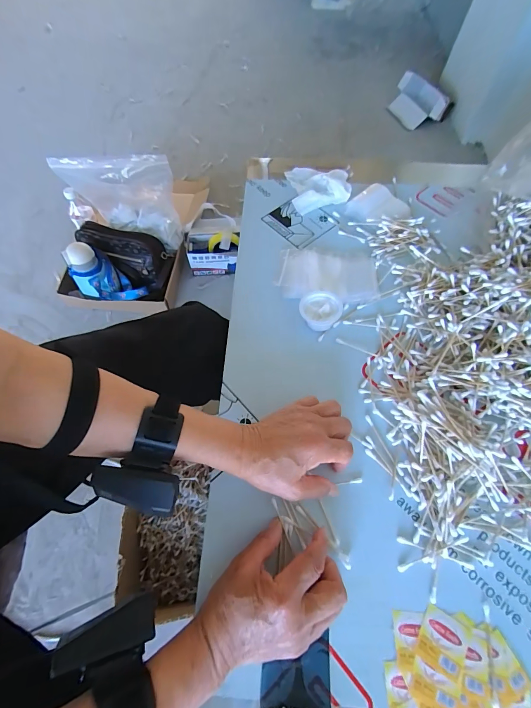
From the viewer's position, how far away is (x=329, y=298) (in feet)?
1.399

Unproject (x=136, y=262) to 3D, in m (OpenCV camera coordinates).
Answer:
(-0.370, -0.263, 0.930)

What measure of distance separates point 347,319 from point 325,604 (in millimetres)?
313

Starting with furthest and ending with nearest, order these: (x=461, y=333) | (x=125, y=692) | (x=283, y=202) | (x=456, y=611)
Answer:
(x=283, y=202)
(x=461, y=333)
(x=456, y=611)
(x=125, y=692)

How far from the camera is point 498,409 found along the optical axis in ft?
1.212

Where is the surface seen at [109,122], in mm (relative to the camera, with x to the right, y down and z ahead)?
(-679, -1008, 1408)

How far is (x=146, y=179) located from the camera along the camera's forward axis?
81.0cm

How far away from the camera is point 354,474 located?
0.358 meters

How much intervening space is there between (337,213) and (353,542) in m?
0.464

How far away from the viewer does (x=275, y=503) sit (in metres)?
0.341

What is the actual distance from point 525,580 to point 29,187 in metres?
1.748

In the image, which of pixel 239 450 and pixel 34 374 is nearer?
pixel 34 374

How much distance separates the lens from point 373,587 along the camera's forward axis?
0.313m

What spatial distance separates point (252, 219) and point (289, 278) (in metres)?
0.140

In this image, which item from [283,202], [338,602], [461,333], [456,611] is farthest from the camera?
[283,202]

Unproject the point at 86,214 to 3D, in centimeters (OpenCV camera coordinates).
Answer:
(-54.7, -42.8, 99.2)

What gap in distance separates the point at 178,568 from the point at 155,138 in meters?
1.550

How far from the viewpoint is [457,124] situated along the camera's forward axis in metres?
1.326

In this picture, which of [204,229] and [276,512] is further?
[204,229]

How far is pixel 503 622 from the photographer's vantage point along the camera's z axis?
299mm

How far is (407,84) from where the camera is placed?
1.345 meters

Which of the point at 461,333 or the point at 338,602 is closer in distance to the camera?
the point at 338,602

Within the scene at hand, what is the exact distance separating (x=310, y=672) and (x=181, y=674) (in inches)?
4.79
